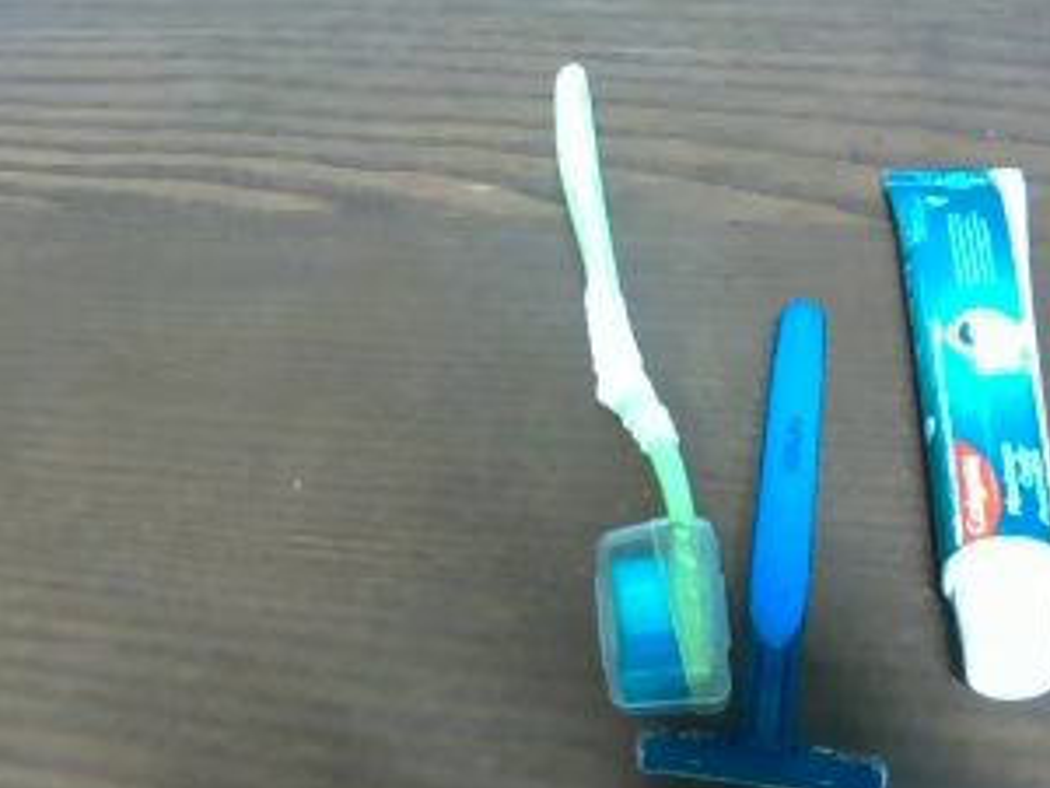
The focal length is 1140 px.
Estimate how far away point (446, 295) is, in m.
0.271
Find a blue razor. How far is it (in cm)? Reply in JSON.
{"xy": [754, 758], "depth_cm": 19.5}
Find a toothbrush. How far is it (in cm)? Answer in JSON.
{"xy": [621, 379], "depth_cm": 25.1}
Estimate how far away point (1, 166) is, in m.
0.309
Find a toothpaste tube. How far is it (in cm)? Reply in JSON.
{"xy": [957, 204], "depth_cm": 25.6}
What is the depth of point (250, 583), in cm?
23.1
